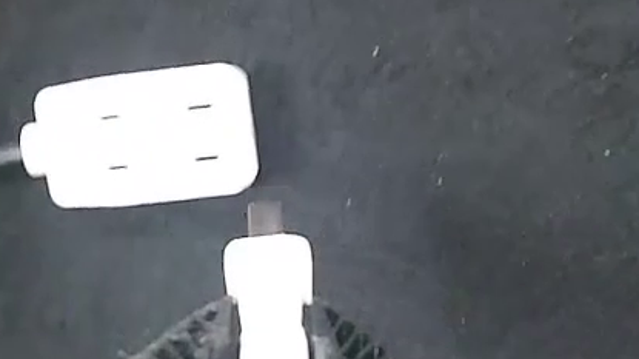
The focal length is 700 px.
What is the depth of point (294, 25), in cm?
17.6
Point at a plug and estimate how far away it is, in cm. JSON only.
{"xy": [270, 273], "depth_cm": 12.8}
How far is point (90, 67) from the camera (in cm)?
17.8
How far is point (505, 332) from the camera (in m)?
0.190
